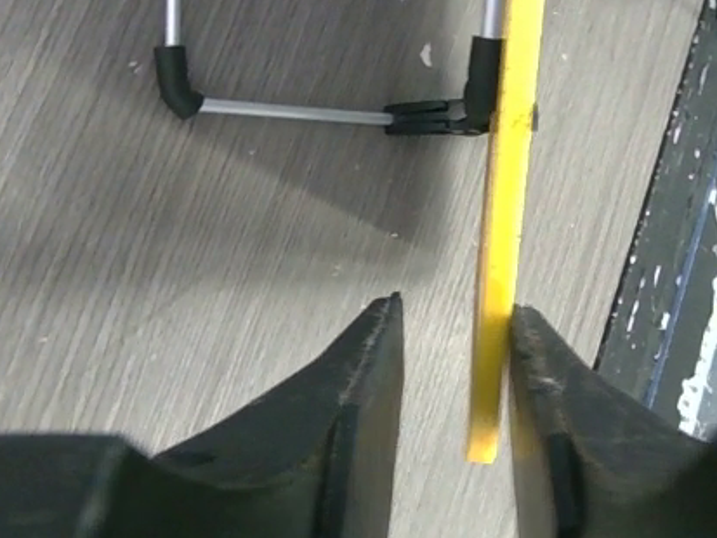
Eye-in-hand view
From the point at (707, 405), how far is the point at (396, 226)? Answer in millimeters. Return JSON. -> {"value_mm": 319}
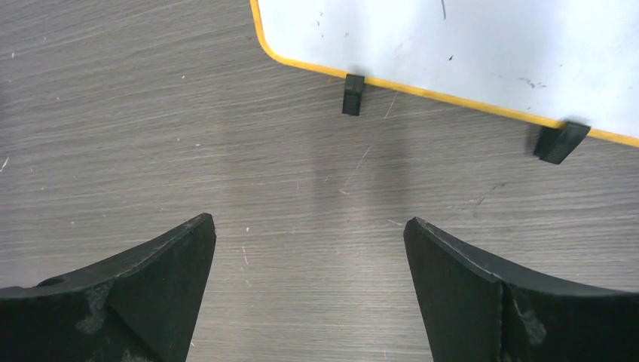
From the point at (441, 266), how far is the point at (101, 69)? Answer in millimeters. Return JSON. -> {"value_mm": 366}
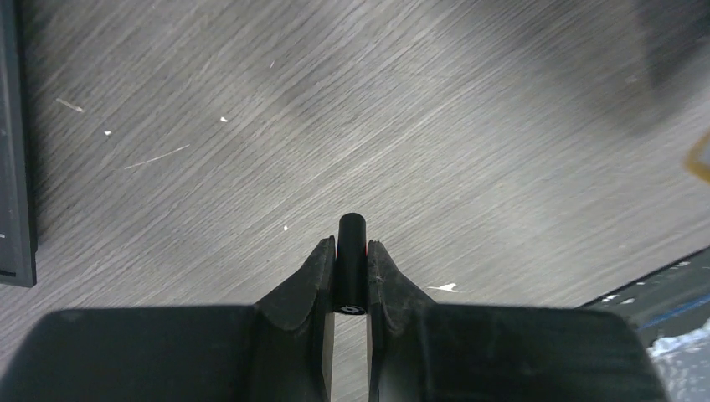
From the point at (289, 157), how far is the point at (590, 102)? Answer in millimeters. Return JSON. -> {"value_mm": 164}
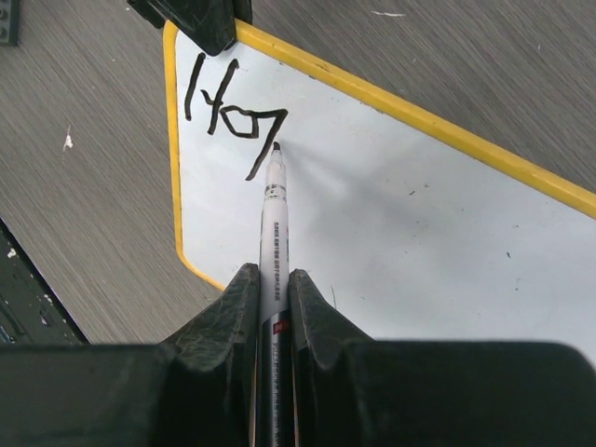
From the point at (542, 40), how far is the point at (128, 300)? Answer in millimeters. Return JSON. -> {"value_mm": 390}
